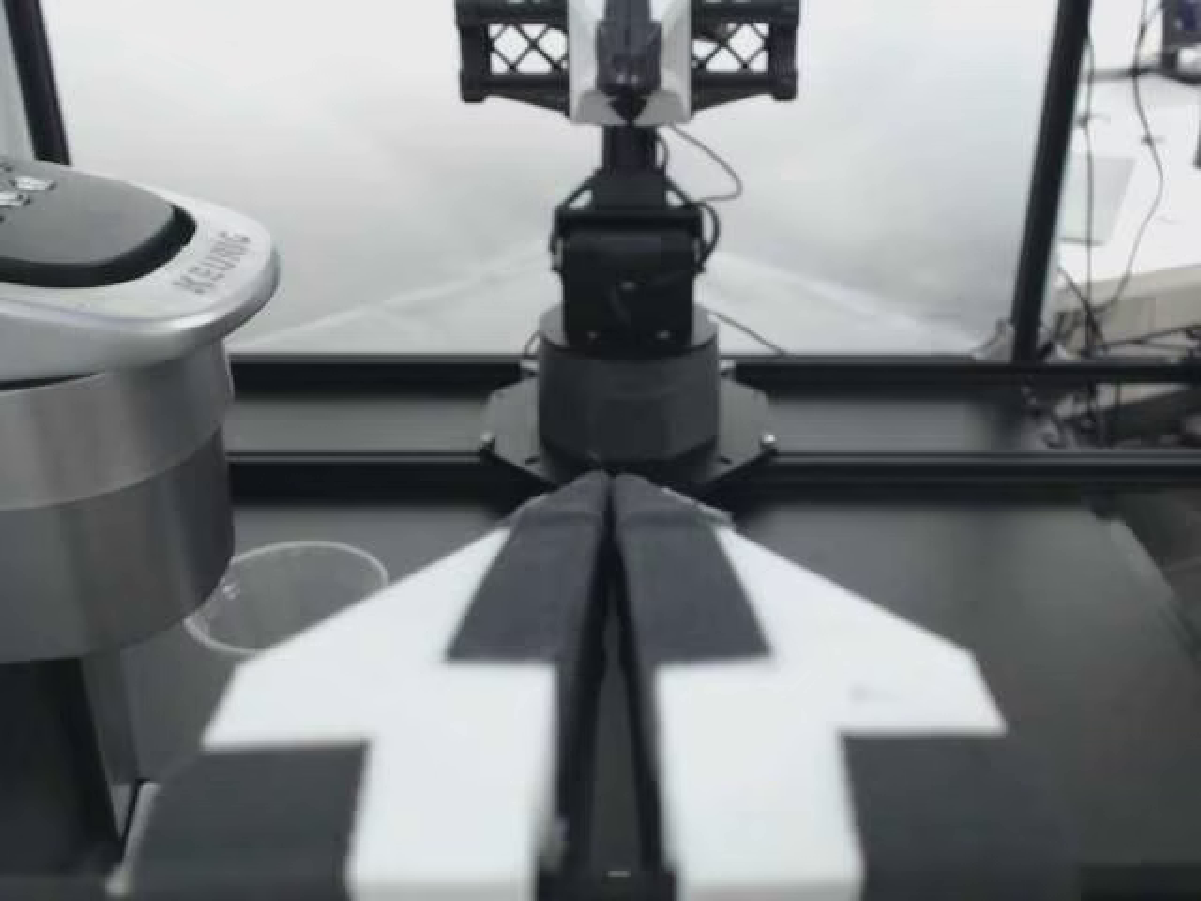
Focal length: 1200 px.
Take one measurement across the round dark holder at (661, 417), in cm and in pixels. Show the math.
Physical size ~ 19.5 cm
Edges: (491, 398), (767, 401)
Size in pixels = sqrt((767 - 491)**2 + (401 - 398)**2) = 276 px
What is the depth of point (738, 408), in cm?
84.1
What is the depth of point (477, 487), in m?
0.783
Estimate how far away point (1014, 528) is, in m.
0.743
